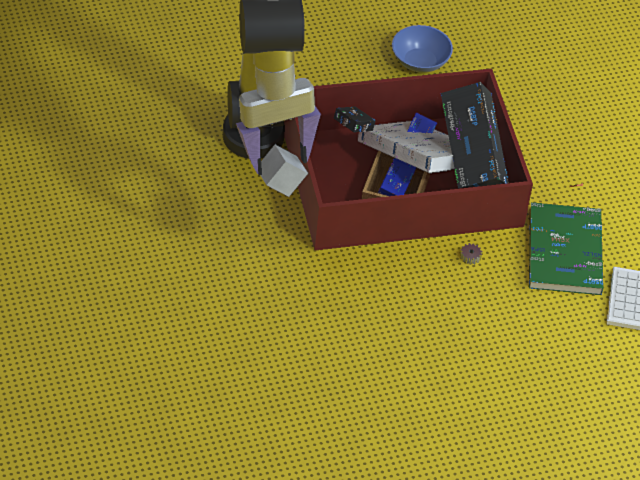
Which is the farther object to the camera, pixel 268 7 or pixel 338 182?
pixel 338 182

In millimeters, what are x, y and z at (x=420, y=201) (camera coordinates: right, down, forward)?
(182, -70, 4073)

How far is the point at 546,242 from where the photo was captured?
4.145 meters

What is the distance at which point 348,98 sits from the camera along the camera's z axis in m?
4.259

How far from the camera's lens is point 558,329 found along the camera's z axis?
13.247ft

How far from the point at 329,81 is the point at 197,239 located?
48.8 cm

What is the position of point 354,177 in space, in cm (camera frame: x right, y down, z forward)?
(6.5, -11.8, 423.9)

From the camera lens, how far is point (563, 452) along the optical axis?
12.669 ft

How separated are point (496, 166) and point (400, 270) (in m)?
0.258

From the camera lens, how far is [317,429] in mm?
3857

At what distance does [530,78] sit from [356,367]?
81.8 centimetres

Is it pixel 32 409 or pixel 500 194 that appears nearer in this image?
pixel 32 409

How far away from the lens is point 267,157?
152.49 inches

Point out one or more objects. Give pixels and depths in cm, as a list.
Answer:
- book (565, 248): 413.8 cm
- bowl (422, 48): 447.6 cm

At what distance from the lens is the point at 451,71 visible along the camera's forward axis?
14.587 ft

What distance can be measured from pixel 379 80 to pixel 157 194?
1.551 feet

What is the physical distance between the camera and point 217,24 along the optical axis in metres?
4.487
